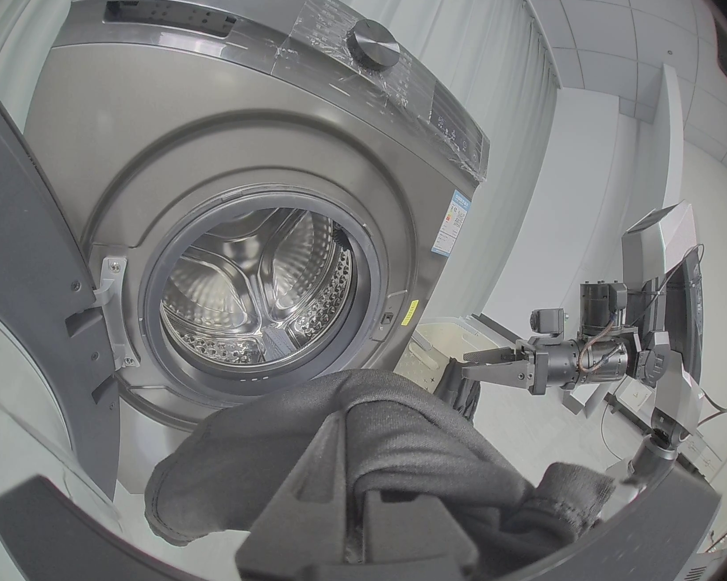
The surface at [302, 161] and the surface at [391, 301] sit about 265 mm from each other.
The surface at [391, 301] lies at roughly 399 mm from the camera.
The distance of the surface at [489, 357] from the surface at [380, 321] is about 190 mm.
